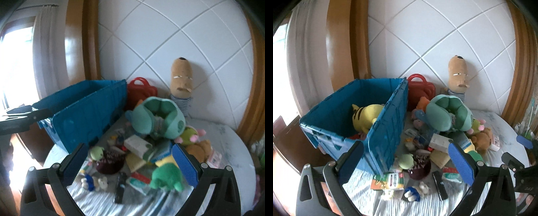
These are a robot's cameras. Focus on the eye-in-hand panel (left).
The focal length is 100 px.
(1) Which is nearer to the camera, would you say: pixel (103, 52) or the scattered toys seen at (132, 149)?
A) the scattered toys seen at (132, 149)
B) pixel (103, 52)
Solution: A) the scattered toys seen at (132, 149)
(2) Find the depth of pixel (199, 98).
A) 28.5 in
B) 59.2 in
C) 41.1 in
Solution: A) 28.5 in
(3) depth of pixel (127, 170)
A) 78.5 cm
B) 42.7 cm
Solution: B) 42.7 cm
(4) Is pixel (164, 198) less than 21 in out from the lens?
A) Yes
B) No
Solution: A) Yes
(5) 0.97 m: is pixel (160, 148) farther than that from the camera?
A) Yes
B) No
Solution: B) No
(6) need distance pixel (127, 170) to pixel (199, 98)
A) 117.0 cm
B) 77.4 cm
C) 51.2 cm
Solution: B) 77.4 cm
